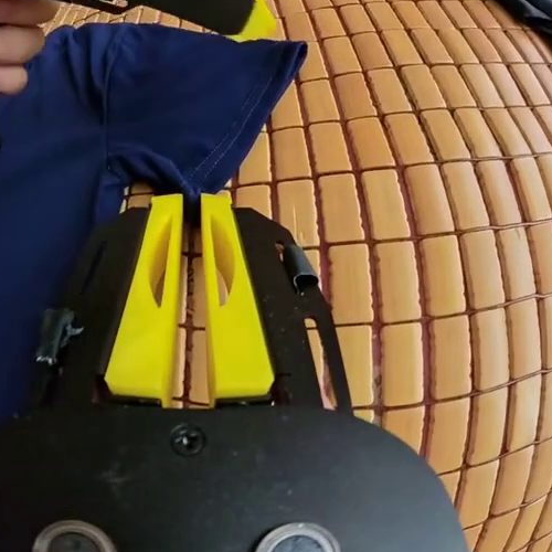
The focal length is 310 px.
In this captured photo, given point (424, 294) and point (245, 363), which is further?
point (424, 294)

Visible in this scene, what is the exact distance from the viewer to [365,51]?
18.5 cm

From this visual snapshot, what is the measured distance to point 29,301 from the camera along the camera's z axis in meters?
0.175

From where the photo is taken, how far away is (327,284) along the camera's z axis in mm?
160

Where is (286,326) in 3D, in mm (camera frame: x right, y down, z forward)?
(3, 12, 79)

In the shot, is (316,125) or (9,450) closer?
(9,450)

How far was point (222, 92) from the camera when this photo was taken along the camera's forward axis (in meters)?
0.182

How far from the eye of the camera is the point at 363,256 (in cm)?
16.0

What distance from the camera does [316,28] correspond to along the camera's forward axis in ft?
0.640

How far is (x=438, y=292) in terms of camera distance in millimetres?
153

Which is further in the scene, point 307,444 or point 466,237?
point 466,237

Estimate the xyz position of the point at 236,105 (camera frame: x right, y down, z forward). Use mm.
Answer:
(-22, -110, 180)

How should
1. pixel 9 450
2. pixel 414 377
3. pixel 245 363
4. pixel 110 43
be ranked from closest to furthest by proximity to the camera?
pixel 9 450 → pixel 245 363 → pixel 414 377 → pixel 110 43

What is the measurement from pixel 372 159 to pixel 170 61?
0.566 feet

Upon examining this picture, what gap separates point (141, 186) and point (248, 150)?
2.94 inches

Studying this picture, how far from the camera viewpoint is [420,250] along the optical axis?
157 millimetres

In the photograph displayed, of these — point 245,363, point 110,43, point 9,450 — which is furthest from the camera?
point 110,43

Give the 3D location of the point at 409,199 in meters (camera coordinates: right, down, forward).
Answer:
(0.075, -0.038, 0.163)

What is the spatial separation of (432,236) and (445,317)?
1.63 inches

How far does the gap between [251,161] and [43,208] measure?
0.540 ft

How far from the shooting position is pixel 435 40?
0.590 ft

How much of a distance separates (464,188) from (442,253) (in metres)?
0.041

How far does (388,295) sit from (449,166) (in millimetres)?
83
